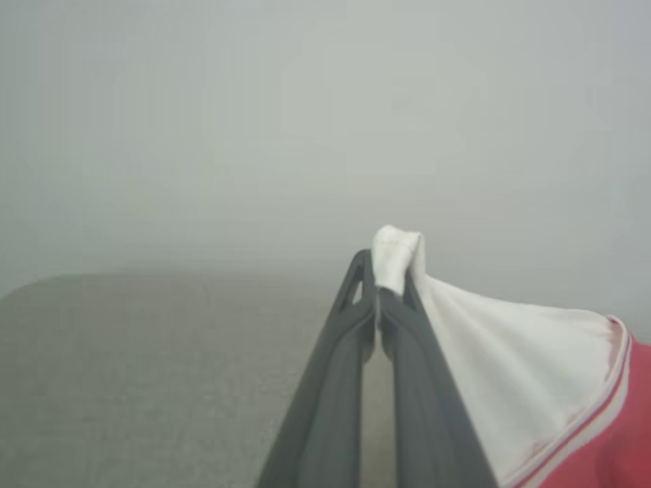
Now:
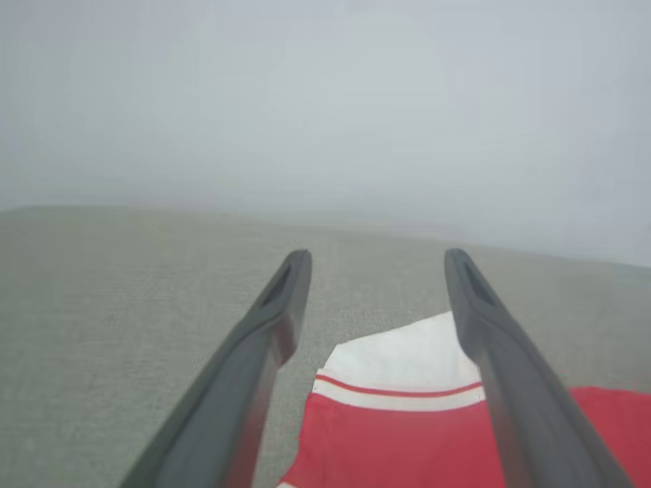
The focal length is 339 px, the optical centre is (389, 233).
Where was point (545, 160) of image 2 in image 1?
[593, 253]
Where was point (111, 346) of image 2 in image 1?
[178, 432]
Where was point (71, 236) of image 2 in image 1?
[144, 303]
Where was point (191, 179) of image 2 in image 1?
[250, 244]
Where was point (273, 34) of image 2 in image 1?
[346, 126]
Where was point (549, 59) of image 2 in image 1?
[603, 161]
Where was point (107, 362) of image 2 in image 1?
[174, 451]
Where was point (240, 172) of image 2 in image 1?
[296, 242]
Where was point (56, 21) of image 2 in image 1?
[156, 100]
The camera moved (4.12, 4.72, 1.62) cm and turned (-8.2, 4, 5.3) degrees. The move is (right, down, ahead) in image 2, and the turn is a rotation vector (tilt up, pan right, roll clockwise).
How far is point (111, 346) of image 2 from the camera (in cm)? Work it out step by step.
Match in image 1: (178, 432)
Lens distortion: too large to triangulate
Depth ≈ 24.5 cm
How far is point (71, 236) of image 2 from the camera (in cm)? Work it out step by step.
Match in image 1: (144, 303)
Lens distortion: too large to triangulate
Depth ≈ 33.4 cm
